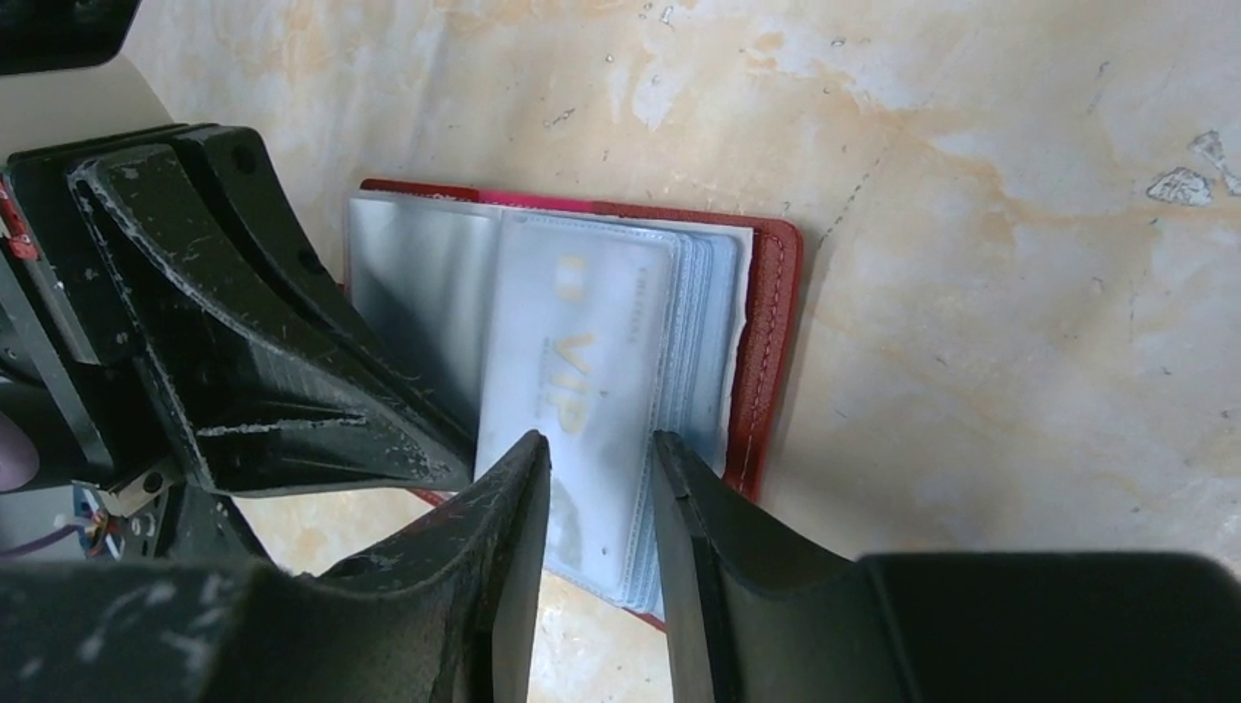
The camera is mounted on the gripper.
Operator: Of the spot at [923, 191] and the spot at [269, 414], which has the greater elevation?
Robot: the spot at [269, 414]
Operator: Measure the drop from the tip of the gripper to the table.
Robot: 2.0 centimeters
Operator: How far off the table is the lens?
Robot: 13.8 centimeters
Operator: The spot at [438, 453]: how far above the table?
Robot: 2.0 centimeters
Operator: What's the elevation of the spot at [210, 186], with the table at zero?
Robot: 6.4 centimeters
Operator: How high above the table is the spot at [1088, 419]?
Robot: 0.0 centimeters
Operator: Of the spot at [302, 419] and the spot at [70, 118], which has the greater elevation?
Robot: the spot at [70, 118]
